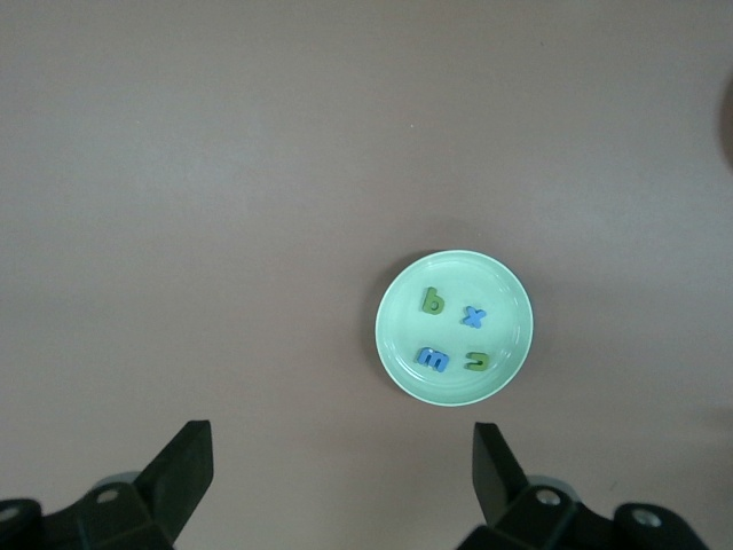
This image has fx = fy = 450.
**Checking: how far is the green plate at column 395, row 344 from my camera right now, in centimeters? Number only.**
57.3

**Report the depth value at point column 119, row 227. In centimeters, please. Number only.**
54.1

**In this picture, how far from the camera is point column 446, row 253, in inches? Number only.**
21.3

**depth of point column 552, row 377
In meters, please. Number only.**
0.600

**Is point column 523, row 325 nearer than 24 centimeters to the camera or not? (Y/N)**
N

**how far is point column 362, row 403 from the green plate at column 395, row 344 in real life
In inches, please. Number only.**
3.7

